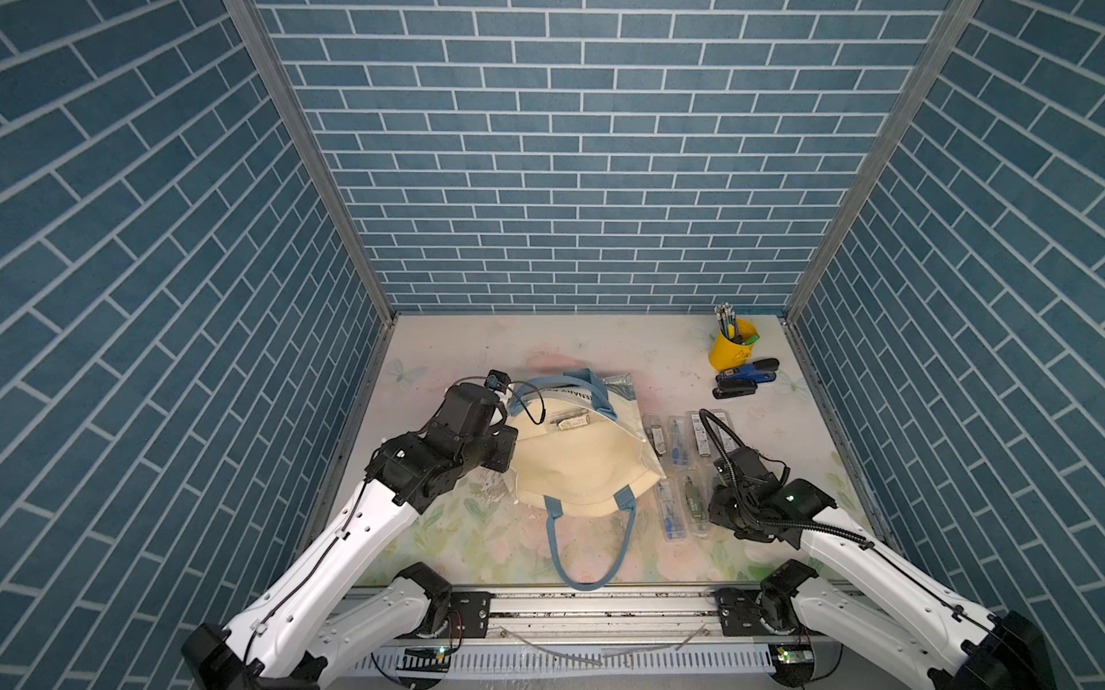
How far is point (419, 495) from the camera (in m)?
0.481
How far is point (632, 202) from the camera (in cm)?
100.6
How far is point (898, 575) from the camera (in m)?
0.478
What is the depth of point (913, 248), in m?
0.843
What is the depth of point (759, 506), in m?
0.615
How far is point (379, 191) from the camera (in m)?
0.988
